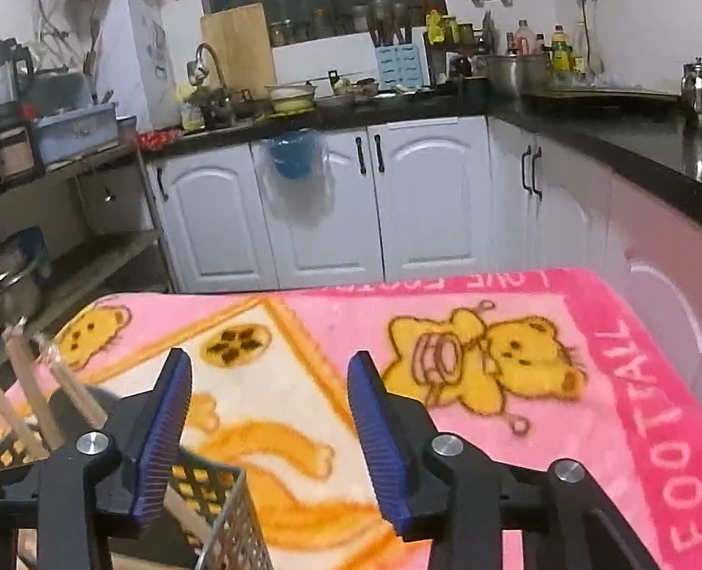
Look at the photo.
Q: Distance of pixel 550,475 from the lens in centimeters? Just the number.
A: 7.5
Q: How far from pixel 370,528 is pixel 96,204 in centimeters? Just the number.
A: 173.6
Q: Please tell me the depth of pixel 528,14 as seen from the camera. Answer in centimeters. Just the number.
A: 153.5
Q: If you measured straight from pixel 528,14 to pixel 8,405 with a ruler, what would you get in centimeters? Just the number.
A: 212.7
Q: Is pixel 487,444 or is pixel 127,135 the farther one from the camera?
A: pixel 127,135
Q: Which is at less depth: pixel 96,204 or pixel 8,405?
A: pixel 8,405
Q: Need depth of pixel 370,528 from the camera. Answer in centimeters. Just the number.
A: 27.4
